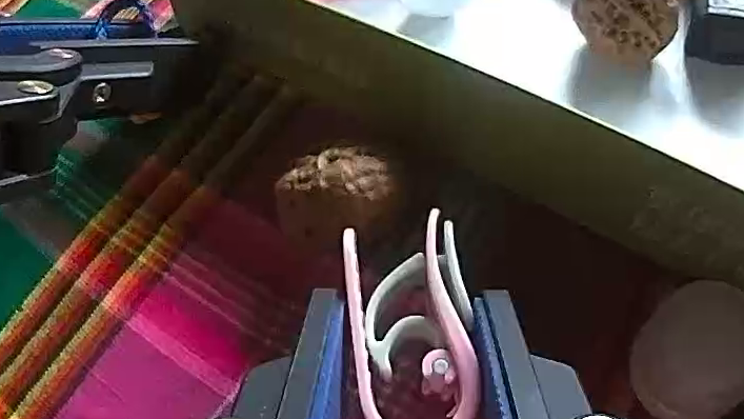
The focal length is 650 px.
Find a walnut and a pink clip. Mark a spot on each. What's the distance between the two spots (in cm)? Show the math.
Walnut: at (340, 190), depth ~ 13.1 cm
Pink clip: at (414, 368), depth ~ 11.9 cm
Difference across the image ~ 3.7 cm
Depth difference = 13.1 - 11.9 = 1.2 cm
Distance = sqrt(difference across the image**2 + depth difference**2) = sqrt(3.7**2 + 1.2**2) = 3.9 cm
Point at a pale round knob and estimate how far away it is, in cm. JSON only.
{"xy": [703, 353], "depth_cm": 11.2}
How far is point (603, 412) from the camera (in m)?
0.122
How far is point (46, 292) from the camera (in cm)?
14.6
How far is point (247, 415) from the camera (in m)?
0.083
